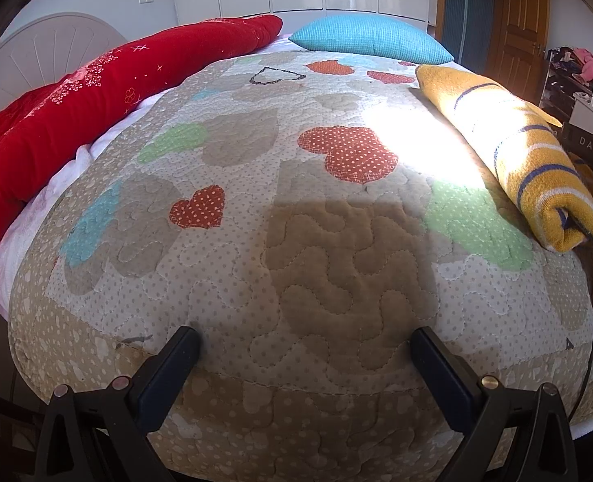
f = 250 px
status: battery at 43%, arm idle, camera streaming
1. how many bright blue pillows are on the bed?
there's one bright blue pillow.
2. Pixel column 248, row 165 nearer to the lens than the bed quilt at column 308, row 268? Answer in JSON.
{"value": false}
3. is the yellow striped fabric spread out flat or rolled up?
rolled or folded up
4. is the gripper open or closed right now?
it's open
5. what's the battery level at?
the battery is at 43%.
